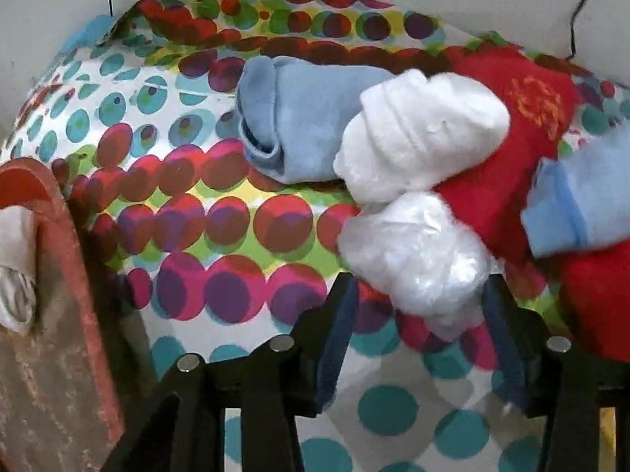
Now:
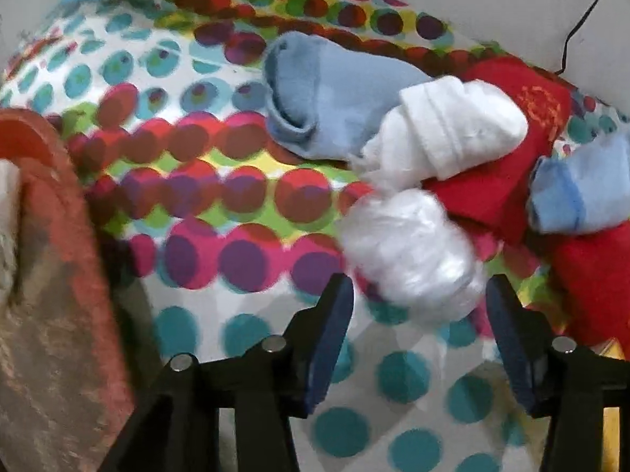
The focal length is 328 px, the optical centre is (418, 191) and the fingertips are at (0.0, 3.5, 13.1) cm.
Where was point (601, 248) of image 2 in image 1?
[618, 263]
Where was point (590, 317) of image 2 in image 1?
[605, 342]
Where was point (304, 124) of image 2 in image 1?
[272, 148]
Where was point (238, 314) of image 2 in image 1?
[223, 344]
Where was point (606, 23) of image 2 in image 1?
out of view
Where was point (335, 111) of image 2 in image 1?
[300, 131]
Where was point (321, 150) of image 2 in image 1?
[293, 173]
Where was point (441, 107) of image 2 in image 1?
[397, 103]
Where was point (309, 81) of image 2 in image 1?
[270, 104]
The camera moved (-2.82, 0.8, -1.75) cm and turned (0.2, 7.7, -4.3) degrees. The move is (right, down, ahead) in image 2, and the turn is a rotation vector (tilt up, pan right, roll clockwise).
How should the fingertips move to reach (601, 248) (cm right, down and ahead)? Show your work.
Match in image 1: (618, 263)
Lens distortion: large, but it mostly cancels out here
Corrected for the turn = (618, 263) rotated by (-0.2, -7.7, 4.3) degrees = (557, 272)
Disparity in x = 557 - 601 = -44 px
Pixels from centre = 557 - 418 = 139 px
Depth = (focal length * move right - pixels from centre * move ahead) / disparity = (328 * (-2.82) - 139 * (-1.75)) / (-44) = (-924.96 - (-243.25)) / (-44) = -681.71 / (-44) = 15.5 cm
Right of the camera ~ 9.9 cm
Down from the camera ~ 3.1 cm
From the fingertips = (right, down, depth) - fingertips = (9.9, 3.1, 15.5) - (0.0, 3.5, 13.1) = (9.9, -0.4, 2.4) cm
Between the fingers? no
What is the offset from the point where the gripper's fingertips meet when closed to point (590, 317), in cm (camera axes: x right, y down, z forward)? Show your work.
Match in image 1: (605, 342)
Lens distortion: large, but it mostly cancels out here
Corrected for the turn = (605, 342) rotated by (-0.2, -7.7, 4.3) degrees = (540, 345)
Disparity in x = 540 - 590 = -50 px
Pixels from centre = 540 - 418 = 122 px
Depth = (focal length * move right - pixels from centre * move ahead) / disparity = (328 * (-2.82) - 122 * (-1.75)) / (-50) = (-924.96 - (-213.5)) / (-50) = -711.46 / (-50) = 14.2 cm
Right of the camera ~ 8.8 cm
Down from the camera ~ 6.4 cm
From the fingertips = (right, down, depth) - fingertips = (8.8, 6.4, 14.2) - (0.0, 3.5, 13.1) = (8.8, 2.9, 1.1) cm
Between the fingers? no
